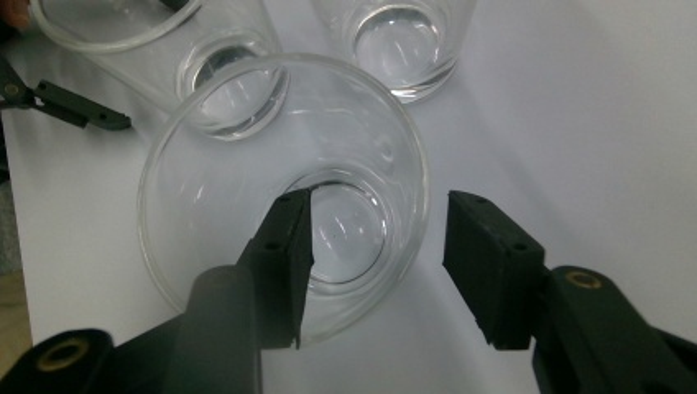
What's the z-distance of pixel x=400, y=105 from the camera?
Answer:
17.8 cm
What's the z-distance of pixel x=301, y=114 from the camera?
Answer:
18.8 cm
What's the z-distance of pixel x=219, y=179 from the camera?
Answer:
18.6 cm
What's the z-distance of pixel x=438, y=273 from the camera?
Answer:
15.6 cm
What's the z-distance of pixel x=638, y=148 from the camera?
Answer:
15.6 cm
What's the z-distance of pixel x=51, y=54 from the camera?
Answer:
23.1 cm
